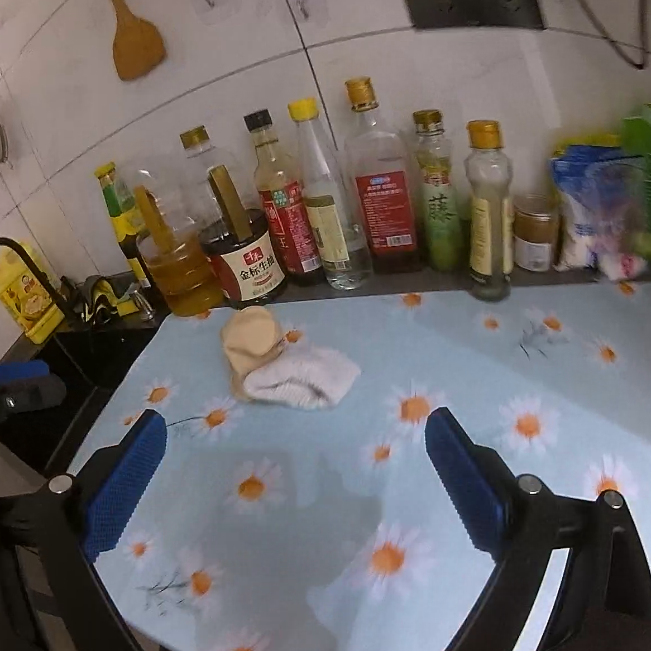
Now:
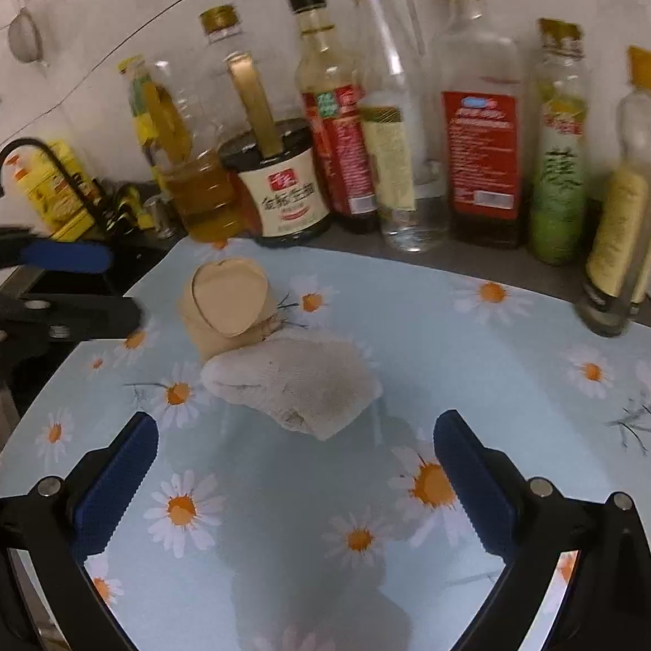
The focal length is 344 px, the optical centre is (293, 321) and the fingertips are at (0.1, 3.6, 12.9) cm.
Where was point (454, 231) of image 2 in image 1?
[376, 269]
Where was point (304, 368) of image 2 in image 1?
[314, 362]
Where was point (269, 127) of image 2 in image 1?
[242, 219]
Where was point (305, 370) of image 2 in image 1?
[315, 363]
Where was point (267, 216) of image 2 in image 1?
[244, 285]
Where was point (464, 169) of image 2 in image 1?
[376, 225]
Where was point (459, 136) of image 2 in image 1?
[370, 204]
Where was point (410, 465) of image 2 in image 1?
[394, 404]
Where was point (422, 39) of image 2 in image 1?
[336, 138]
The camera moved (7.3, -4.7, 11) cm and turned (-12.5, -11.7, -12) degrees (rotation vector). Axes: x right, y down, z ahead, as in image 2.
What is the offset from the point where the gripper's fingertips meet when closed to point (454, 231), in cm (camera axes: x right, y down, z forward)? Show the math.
In image 1: (376, 269)
Lens distortion: too large to triangulate
Depth by eye ≈ 28.1 cm
Right of the camera ≈ 14.7 cm
Down from the camera ≈ -8.2 cm
From the fingertips = (right, down, depth) − fingertips = (14.7, -8.2, 28.1) − (0.1, 3.6, 12.9) = (14.6, -11.8, 15.2) cm
Is that point where the fingertips would close? no
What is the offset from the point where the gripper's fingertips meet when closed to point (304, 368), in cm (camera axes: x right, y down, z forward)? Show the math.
In image 1: (314, 362)
Lens distortion: small
With the camera's turn undone = (314, 362) rotated by (12.5, 11.7, 12) degrees = (385, 298)
Parallax in x = 385 − 304 = 81 px
Pixels from centre = 385 − 293 = 92 px
Depth = (focal length × move right − pixels from centre × move ahead) ÷ parallax = (344 × 7.3 − 92 × 11) ÷ 81 = (2511.2 − 1012) ÷ 81 = 1499.2 ÷ 81 = 18.5 cm
Right of the camera = (x − centre x) × depth ÷ focal length = (304 − 293) × 18.5 ÷ 344 = 0.6 cm
Down from the camera = (y − centre y) × depth ÷ focal length = (368 − 321) × 18.5 ÷ 344 = 2.5 cm
From the fingertips = (right, down, depth) − fingertips = (0.6, 2.5, 18.5) − (0.1, 3.6, 12.9) = (0.5, -1.1, 5.6) cm
Is that point where the fingertips would close? no
